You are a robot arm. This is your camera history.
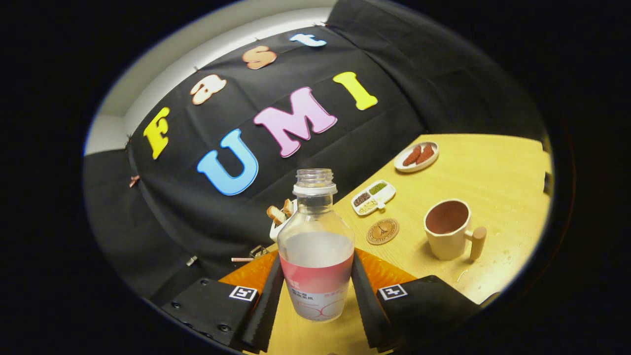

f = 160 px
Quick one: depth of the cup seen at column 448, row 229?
23.3 centimetres
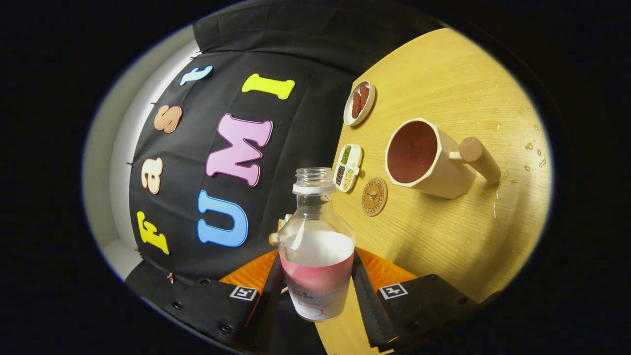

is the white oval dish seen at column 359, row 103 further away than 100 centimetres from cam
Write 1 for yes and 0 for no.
0
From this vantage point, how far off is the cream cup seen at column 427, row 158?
18.1 centimetres
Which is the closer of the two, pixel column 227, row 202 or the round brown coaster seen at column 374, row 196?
the round brown coaster seen at column 374, row 196
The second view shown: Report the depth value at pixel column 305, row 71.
73.0 centimetres
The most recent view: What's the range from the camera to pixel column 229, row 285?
6.4 centimetres
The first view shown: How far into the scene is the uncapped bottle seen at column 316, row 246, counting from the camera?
10.0 centimetres
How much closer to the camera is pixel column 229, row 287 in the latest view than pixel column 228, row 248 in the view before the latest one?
66.4 centimetres
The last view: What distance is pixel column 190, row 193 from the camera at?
62.7 centimetres
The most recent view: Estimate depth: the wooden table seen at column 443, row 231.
17.8 centimetres
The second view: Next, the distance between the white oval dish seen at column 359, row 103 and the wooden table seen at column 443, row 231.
57.2 centimetres
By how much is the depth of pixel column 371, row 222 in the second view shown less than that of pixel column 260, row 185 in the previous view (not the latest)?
37.9 centimetres
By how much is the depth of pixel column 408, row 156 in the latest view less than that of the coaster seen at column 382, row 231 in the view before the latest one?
20.1 centimetres
